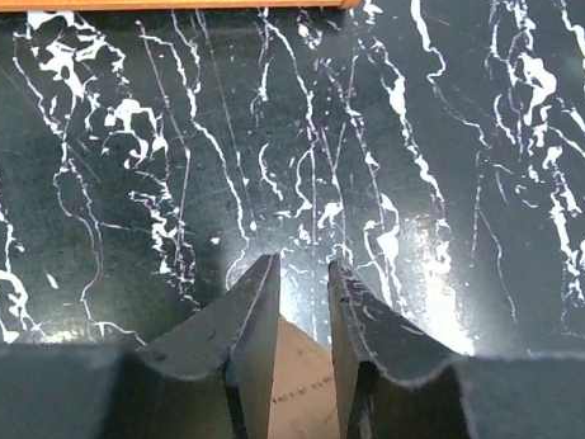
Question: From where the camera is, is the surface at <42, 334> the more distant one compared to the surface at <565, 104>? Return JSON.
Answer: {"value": false}

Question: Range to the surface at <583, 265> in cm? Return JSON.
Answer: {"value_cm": 38.3}

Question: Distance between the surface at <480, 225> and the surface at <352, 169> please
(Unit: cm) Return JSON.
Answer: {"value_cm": 10.8}

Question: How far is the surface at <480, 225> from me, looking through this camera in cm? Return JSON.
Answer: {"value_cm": 36.9}

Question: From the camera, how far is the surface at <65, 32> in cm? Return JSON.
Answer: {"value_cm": 32.2}

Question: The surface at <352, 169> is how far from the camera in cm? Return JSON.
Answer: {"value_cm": 35.3}

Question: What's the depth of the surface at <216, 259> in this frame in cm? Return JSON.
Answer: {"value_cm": 33.0}

